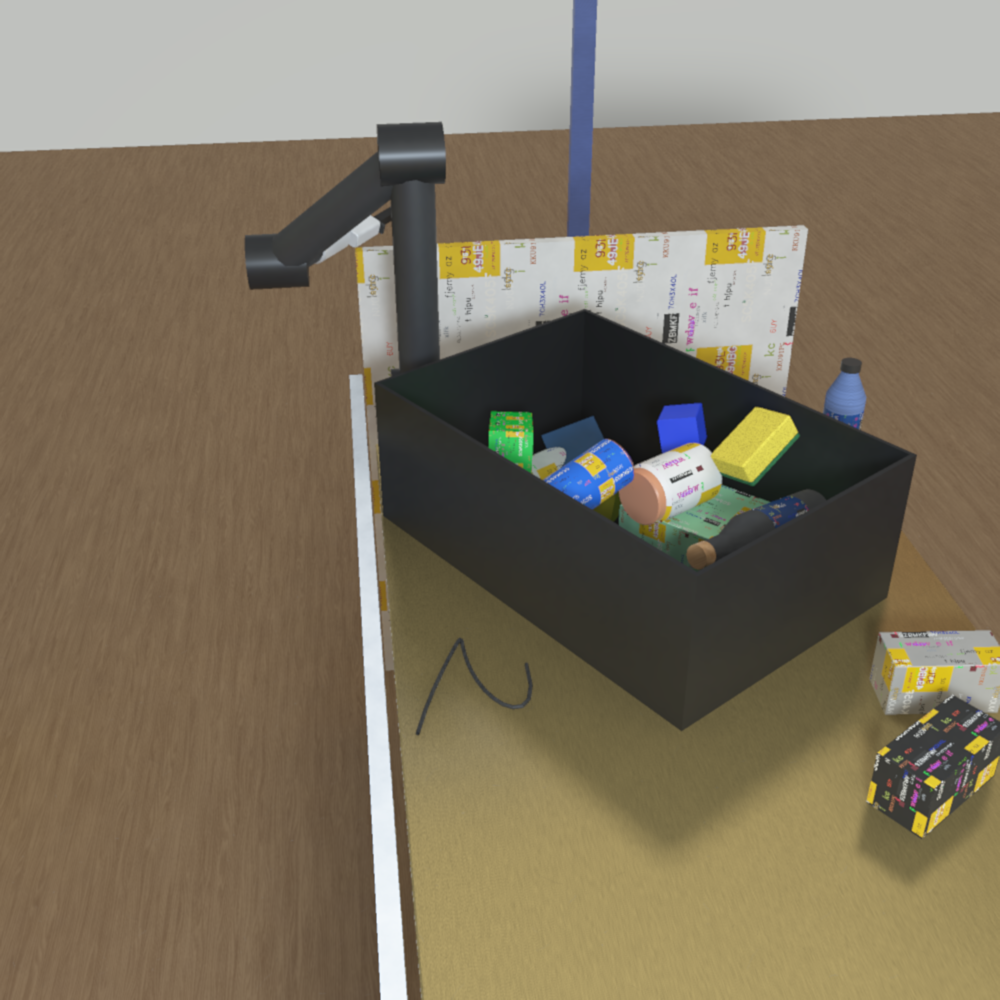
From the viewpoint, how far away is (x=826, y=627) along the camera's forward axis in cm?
151.3

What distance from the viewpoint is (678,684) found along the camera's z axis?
135.3 cm

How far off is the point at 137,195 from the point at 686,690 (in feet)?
14.287

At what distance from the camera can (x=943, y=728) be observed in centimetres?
127.4

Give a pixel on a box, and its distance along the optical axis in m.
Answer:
(512,437), 1.629 m

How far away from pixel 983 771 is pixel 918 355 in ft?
8.597

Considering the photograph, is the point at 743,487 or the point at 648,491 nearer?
the point at 648,491

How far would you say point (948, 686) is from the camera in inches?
54.32

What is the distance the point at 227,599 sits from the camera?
8.645 ft

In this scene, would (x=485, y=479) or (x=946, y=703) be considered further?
(x=485, y=479)

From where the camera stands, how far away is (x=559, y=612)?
4.894ft

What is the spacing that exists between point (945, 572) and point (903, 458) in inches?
53.44

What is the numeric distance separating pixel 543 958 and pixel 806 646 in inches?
22.32

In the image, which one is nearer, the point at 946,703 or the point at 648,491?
the point at 946,703

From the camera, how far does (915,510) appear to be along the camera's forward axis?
292.9 centimetres

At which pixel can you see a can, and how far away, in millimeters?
(595, 474), 1497 millimeters

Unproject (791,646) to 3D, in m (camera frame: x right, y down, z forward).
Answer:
(0.359, 0.181, 1.471)

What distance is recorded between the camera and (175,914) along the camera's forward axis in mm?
1921

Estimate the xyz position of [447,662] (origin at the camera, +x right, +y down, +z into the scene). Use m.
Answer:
(-0.065, 0.201, 1.479)
